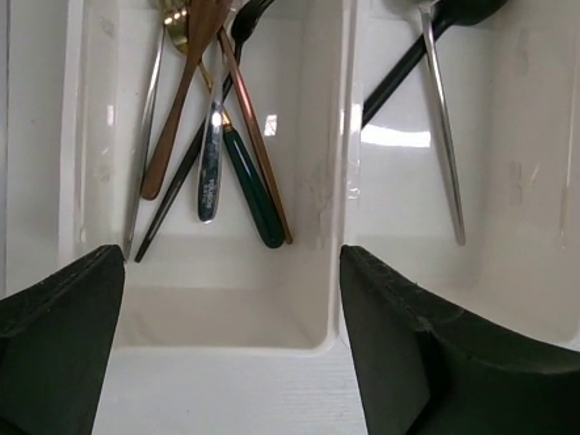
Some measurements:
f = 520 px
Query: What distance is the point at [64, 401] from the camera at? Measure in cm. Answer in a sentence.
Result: The camera sees the point at [64, 401] at a depth of 10.2 centimeters.
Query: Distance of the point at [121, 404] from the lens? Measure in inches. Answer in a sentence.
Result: Measured from the camera, the point at [121, 404] is 13.6 inches away.
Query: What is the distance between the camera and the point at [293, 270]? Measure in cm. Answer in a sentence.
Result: From the viewpoint of this photo, the point at [293, 270] is 34.2 centimeters away.
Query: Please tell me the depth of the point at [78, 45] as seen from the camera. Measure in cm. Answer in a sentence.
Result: The estimated depth of the point at [78, 45] from the camera is 23.5 centimeters.
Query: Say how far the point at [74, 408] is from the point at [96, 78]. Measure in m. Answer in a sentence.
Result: Between the point at [74, 408] and the point at [96, 78], the distance is 0.213 meters.
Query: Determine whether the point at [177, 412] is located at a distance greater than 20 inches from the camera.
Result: no
